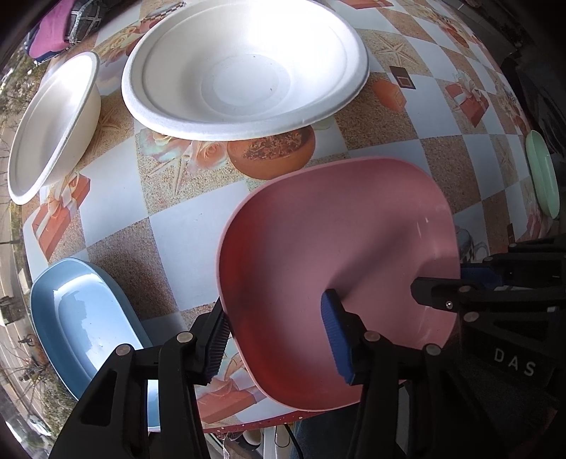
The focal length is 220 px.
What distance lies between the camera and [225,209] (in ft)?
0.567

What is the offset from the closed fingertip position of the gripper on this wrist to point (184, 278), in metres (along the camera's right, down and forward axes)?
(-0.082, -0.001, 0.045)

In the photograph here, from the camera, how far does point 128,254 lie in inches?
6.80

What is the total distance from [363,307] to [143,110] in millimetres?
216

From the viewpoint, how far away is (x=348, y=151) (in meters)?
0.178

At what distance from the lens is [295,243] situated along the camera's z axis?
0.148m

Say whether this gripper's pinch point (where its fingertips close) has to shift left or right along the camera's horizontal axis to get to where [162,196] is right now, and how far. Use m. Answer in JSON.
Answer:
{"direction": "left", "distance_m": 0.102}

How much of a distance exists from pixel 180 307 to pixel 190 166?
12.5cm

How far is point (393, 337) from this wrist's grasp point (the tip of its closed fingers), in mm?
111

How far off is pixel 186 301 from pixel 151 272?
0.140 ft

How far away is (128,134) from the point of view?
16.4 cm

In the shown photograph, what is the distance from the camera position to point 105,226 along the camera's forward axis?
16.7 cm

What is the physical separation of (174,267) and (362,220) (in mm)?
158

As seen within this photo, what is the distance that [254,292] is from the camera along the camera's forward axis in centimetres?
14.6

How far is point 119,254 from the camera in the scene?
0.172m

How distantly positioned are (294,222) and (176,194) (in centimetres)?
10.6

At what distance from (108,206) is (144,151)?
2.55 inches

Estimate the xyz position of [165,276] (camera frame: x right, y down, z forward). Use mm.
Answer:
(-102, 33, 176)

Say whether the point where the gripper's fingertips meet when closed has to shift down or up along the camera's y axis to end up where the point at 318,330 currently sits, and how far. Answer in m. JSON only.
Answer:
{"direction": "down", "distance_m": 0.033}

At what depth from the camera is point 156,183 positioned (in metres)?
0.171

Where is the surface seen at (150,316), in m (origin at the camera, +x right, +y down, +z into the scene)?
(-0.125, 0.074, 0.178)

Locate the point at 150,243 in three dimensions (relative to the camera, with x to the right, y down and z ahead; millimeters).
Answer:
(-115, 4, 174)
